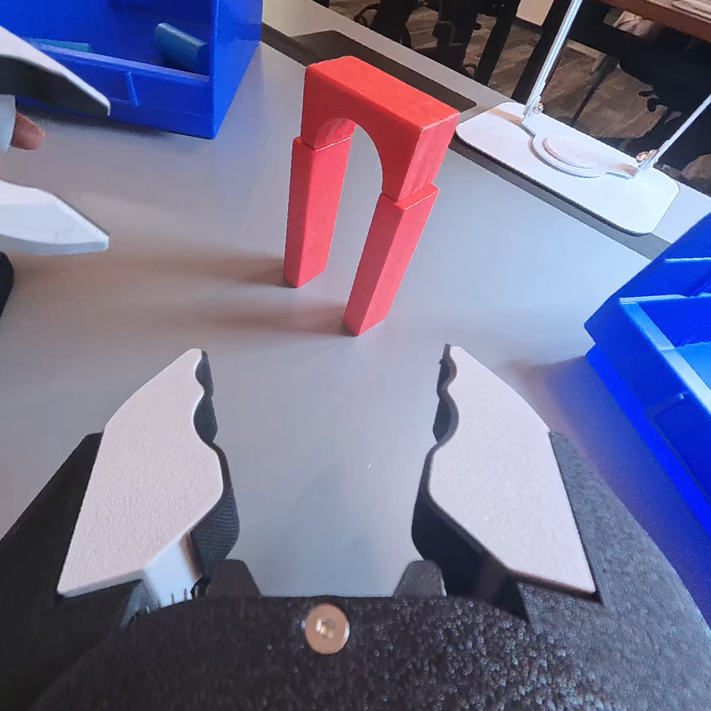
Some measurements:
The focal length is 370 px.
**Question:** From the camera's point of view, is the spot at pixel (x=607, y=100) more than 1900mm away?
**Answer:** yes

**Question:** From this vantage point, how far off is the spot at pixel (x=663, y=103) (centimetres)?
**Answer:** The depth is 157.4cm.

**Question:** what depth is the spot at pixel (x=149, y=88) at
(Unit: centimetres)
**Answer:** Approximately 28.5cm.

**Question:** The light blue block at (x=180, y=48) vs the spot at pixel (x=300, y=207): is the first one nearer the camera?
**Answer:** no

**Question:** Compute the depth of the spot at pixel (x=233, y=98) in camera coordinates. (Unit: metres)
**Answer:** It's 0.384m away.

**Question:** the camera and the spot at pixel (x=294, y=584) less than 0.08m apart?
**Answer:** no

